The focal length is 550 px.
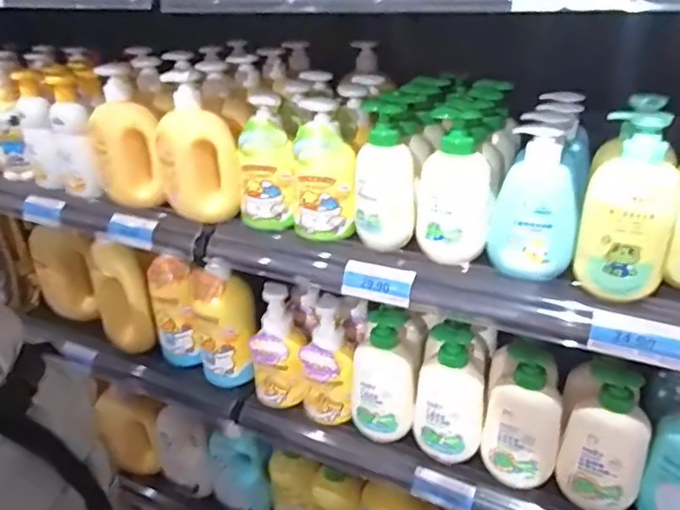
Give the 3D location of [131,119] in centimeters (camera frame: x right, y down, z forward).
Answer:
(-28.0, -18.2, 74.6)

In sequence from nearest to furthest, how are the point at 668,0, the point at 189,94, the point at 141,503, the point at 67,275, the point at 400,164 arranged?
the point at 668,0
the point at 400,164
the point at 189,94
the point at 67,275
the point at 141,503

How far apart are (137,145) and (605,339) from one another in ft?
2.04

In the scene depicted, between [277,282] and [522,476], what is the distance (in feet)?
1.36

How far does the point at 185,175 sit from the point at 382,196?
268 mm

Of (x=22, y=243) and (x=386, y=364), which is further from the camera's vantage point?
(x=22, y=243)

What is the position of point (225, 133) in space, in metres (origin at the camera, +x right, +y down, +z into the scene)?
(-0.143, -0.151, 0.692)

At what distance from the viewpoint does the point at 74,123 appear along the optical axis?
785 millimetres

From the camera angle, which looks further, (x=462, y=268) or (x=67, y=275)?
(x=67, y=275)

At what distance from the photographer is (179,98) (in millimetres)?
686

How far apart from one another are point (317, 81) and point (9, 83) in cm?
45.3

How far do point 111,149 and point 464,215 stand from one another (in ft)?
1.59

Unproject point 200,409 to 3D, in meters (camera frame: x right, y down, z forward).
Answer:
(-0.256, 0.284, 1.018)

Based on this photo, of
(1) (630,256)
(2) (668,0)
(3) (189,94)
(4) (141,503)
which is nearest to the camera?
(2) (668,0)

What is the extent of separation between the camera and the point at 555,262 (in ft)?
1.81

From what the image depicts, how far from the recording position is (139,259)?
34.69 inches

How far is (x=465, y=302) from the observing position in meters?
0.61

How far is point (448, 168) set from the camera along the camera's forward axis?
1.908 ft

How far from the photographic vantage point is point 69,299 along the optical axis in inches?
40.96

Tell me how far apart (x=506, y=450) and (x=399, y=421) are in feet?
0.46

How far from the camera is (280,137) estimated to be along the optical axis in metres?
0.67

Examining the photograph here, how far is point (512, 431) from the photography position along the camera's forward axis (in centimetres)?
65.9

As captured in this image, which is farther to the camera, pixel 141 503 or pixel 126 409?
pixel 141 503
